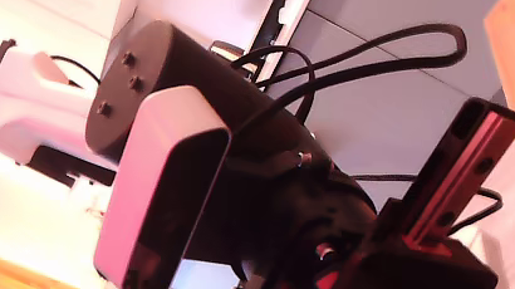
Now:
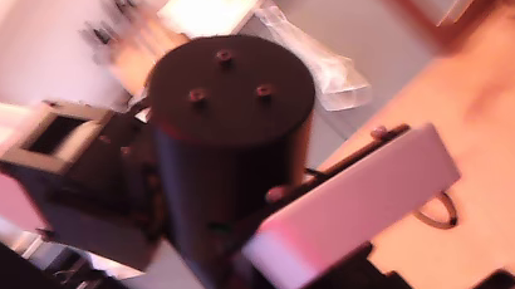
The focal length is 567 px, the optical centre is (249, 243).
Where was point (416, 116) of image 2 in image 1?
out of view
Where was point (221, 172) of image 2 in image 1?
moved
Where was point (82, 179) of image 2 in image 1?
moved
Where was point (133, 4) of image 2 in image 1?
out of view
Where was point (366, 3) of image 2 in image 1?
out of view
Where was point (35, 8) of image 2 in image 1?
out of view
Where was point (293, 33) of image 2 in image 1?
out of view
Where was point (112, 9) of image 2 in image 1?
out of view
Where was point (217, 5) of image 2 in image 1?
out of view
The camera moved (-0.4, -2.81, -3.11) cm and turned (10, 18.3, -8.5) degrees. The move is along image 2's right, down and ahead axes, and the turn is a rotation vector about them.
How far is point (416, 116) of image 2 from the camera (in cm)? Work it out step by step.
Match in image 1: out of view, so can't triangulate
Depth ≈ 74.0 cm
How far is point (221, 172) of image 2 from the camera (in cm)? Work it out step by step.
Match in image 1: it moved, so can't triangulate
Depth ≈ 19.4 cm
